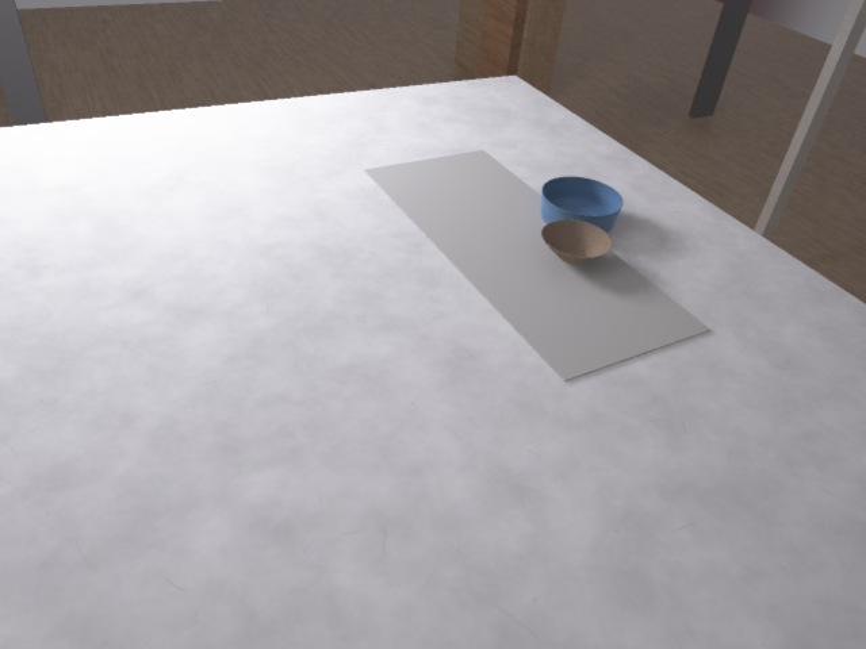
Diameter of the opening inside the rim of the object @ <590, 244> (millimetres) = 91
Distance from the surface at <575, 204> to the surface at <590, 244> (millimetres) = 124
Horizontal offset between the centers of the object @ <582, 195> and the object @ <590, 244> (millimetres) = 110
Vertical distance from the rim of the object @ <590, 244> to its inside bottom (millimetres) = 27
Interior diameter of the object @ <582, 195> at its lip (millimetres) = 113
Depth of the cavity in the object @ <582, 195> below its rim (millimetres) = 33
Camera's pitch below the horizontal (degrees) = 39
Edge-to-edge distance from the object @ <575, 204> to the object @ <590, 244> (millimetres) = 6
